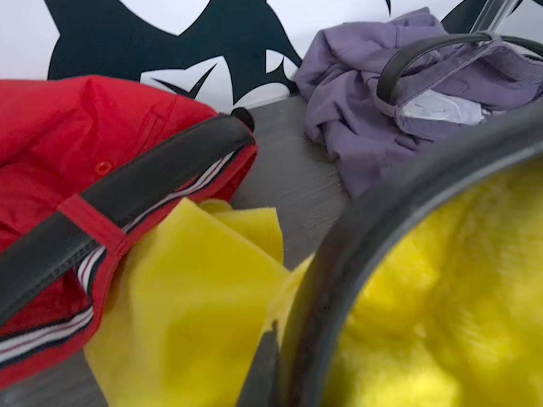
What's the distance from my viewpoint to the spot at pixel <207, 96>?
Roughly 0.456m.
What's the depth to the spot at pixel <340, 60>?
Roughly 0.456m.
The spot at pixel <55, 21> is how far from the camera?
Roughly 0.318m.
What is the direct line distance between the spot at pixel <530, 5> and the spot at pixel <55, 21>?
Roughly 0.748m.
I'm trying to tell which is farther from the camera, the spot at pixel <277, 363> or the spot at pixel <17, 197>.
The spot at pixel <17, 197>.
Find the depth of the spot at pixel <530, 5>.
Roughly 0.536m.
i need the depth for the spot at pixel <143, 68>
Roughly 0.388m.
